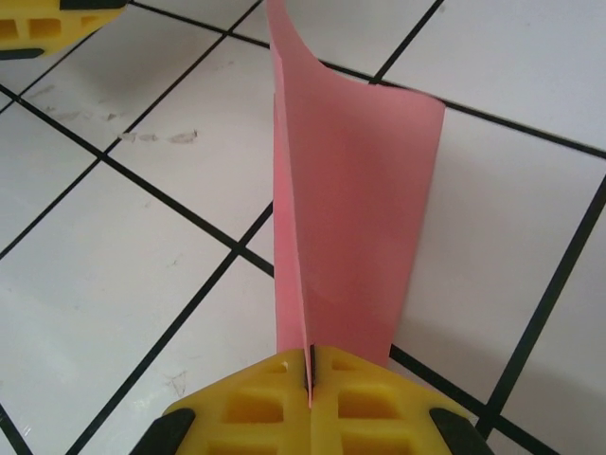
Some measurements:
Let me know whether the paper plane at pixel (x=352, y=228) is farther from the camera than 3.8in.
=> Yes
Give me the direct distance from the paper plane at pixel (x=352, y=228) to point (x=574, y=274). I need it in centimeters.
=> 7.2cm
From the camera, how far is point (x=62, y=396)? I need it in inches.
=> 5.3in
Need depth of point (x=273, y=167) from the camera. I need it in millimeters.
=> 163mm
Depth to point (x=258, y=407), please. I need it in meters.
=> 0.072m
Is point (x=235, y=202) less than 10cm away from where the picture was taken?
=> No
